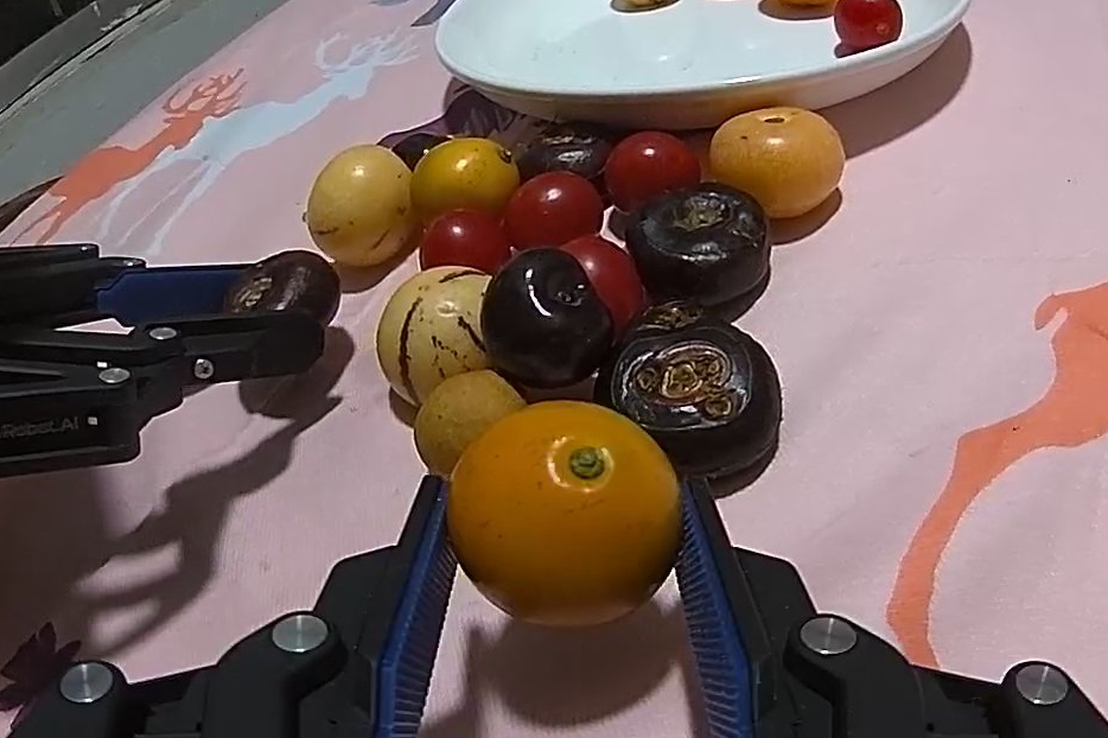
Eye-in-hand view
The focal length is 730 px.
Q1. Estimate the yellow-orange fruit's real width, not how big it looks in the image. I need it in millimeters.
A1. 35

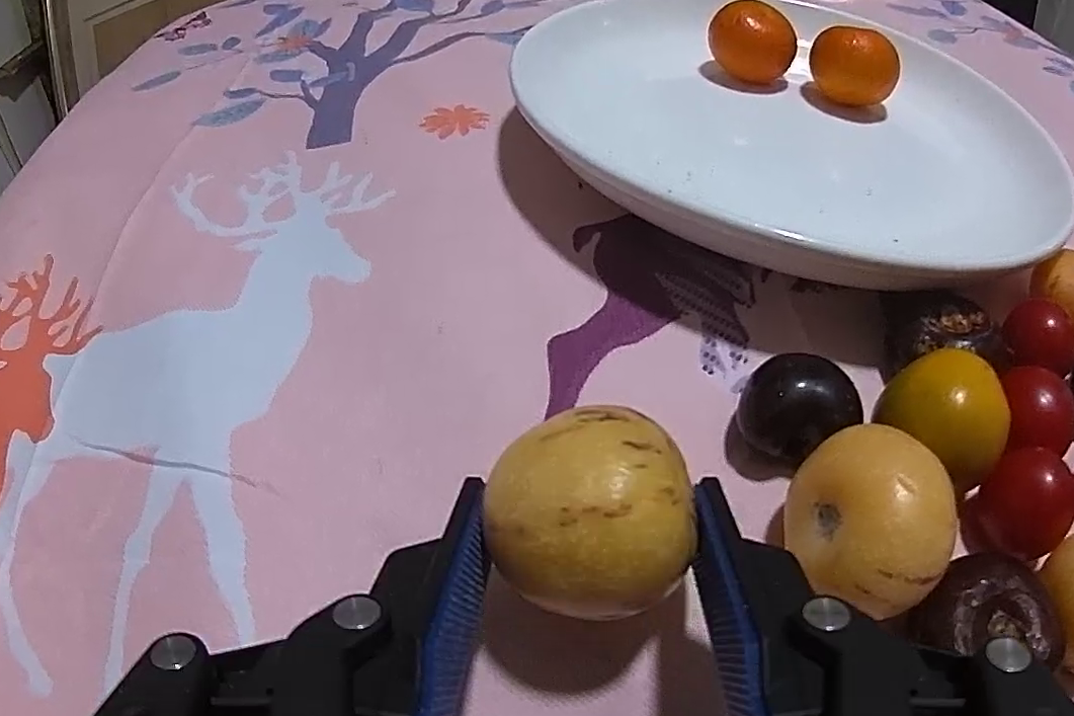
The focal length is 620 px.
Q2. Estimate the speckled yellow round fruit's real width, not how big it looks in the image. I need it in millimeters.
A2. 34

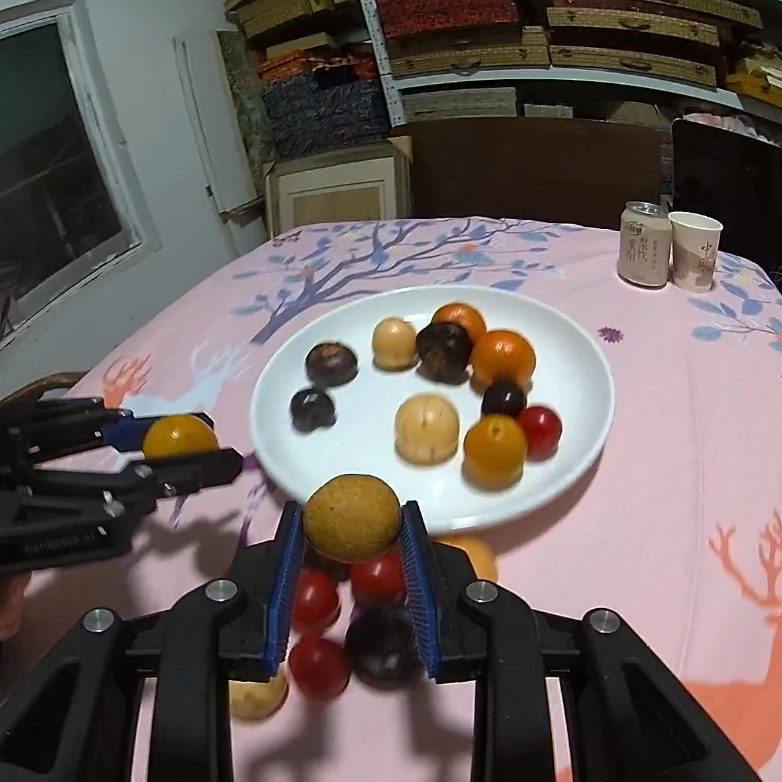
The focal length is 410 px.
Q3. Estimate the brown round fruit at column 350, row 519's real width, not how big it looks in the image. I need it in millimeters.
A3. 28

